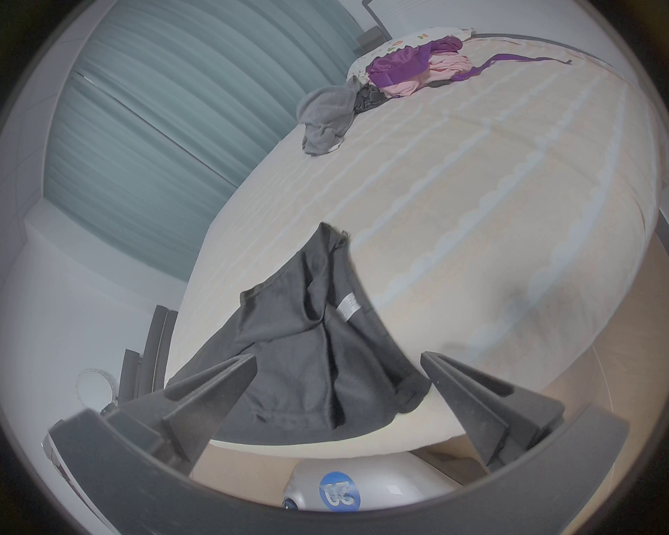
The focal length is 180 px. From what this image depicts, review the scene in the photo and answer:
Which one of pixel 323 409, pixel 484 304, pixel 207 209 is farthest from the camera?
pixel 207 209

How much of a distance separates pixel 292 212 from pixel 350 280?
8.84 inches

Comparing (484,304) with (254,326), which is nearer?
(484,304)

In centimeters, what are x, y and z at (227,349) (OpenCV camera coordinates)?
(-17.1, 13.0, 25.0)

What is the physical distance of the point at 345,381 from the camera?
0.419 feet

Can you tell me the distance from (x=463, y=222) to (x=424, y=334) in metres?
0.10

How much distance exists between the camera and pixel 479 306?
0.10 m

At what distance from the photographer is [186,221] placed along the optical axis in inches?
59.94

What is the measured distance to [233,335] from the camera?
257 mm

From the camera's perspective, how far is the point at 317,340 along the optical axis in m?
0.16

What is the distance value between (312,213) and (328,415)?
27.0cm

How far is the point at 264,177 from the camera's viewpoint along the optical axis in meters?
0.70

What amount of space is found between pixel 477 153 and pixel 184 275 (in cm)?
287.2

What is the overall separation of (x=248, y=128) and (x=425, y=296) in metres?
1.68

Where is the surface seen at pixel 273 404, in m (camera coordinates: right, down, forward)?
(-0.063, 0.142, 0.155)

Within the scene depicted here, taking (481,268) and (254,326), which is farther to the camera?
(254,326)

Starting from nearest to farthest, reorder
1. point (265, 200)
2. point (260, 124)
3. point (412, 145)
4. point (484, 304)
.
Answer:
1. point (484, 304)
2. point (412, 145)
3. point (265, 200)
4. point (260, 124)

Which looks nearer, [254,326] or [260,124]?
[254,326]

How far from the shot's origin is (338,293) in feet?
0.59

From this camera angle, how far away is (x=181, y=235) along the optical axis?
1.61m

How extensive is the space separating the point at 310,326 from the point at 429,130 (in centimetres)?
30.7

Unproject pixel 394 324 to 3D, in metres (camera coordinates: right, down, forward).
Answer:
(0.048, 0.045, 0.138)

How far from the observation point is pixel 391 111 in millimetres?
302
